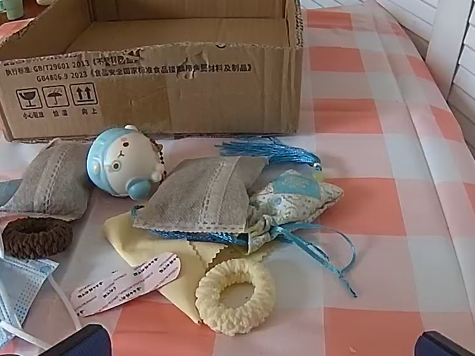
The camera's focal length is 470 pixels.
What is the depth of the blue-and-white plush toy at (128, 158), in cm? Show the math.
Physical span ≈ 4.4 cm
Edge pixels: (105, 190), (145, 136)
Apparent span = √((145 - 105)² + (190 - 136)²) = 67 px
Depth = focal length × physical span / apparent span = 470 × 4.4 / 67 = 30.9 cm
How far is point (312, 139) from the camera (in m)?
0.37
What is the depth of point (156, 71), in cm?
32.2
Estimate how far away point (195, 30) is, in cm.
50.1
